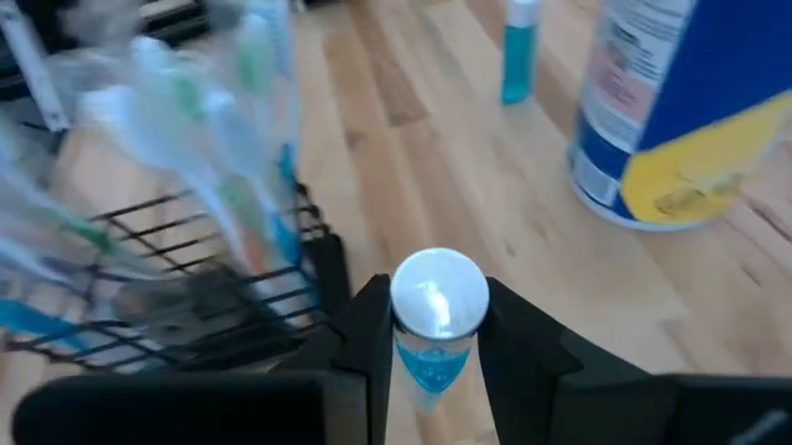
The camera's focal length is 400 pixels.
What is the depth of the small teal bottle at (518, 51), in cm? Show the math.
True size ≈ 2.6 cm
Endpoints: (504, 51), (535, 53)
Apparent size = sqrt((535 - 504)^2 + (53 - 51)^2) = 31 px
Distance from the camera = focal length * true size / apparent size = 400 * 2.6 / 31 = 33.5 cm
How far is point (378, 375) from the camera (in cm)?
7.2
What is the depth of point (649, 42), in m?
0.179
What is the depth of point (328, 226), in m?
0.318
